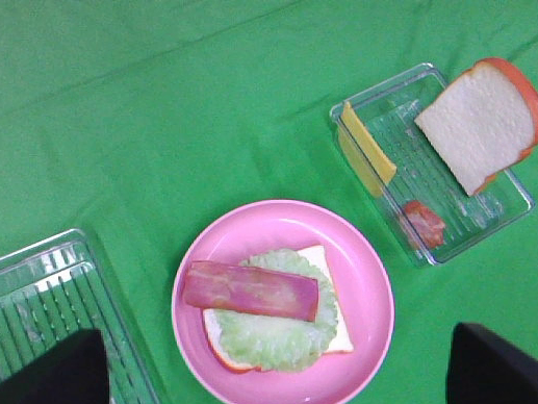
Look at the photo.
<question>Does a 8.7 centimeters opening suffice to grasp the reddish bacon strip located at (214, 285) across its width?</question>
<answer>Yes.</answer>
